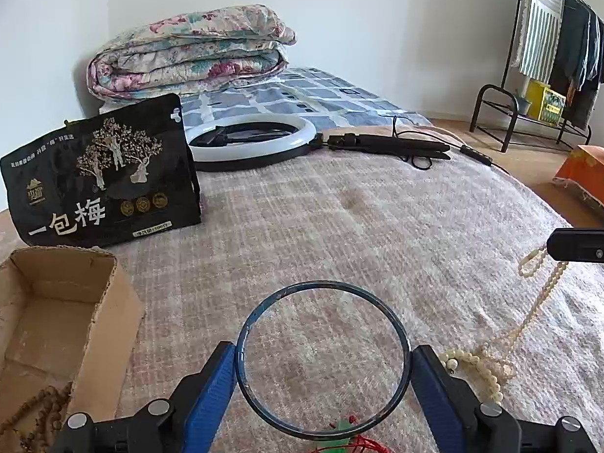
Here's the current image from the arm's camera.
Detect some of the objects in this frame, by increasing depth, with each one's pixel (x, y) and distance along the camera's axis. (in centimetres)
- black snack bag: [127, 173]; 24.8 cm
- white ring light: [306, 132]; 45.2 cm
- folded floral quilt: [198, 52]; 75.2 cm
- yellow box: [547, 106]; 143.7 cm

